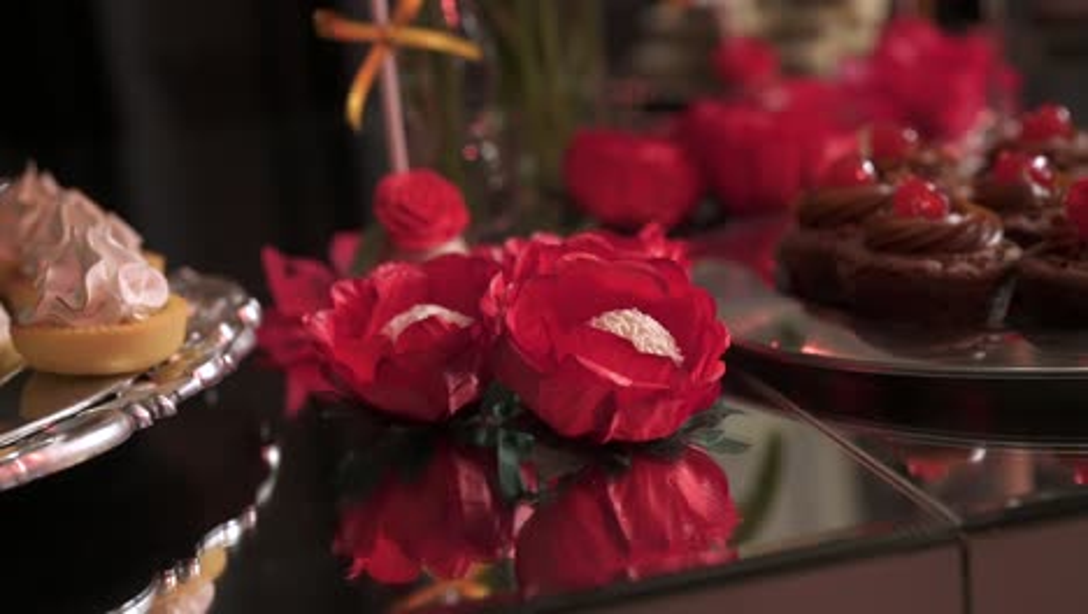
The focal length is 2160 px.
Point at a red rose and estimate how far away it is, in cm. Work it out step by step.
Location: (605, 343)
Endpoints: (484, 301), (717, 380)
Apparent span = sqrt((717 - 484)^2 + (380 - 301)^2) = 246 px
Actual span: about 8.2 cm
Distance from the camera = focal length * actual span / apparent span = 2160 * 8.2 / 246 = 72.0 cm
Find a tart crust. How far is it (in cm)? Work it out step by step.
Location: (103, 343)
Endpoints: (19, 352), (184, 333)
Apparent span = sqrt((184 - 19)^2 + (352 - 333)^2) = 166 px
Actual span: about 5.8 cm
Distance from the camera = focal length * actual span / apparent span = 2160 * 5.8 / 166 = 75.5 cm
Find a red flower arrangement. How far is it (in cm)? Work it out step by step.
Location: (510, 331)
Endpoints: (268, 326), (724, 340)
Apparent span = sqrt((724 - 268)^2 + (340 - 326)^2) = 456 px
Actual span: about 15.6 cm
Distance from the camera = focal length * actual span / apparent span = 2160 * 15.6 / 456 = 73.9 cm
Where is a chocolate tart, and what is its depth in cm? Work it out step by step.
Location: (931, 268)
Endpoints: (840, 275), (1019, 256)
Apparent span = sqrt((1019 - 840)^2 + (275 - 256)^2) = 180 px
Actual span: about 6.8 cm
Distance from the camera = focal length * actual span / apparent span = 2160 * 6.8 / 180 = 81.6 cm
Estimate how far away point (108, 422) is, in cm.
71.3
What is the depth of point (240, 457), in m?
0.797
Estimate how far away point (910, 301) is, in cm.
81.6
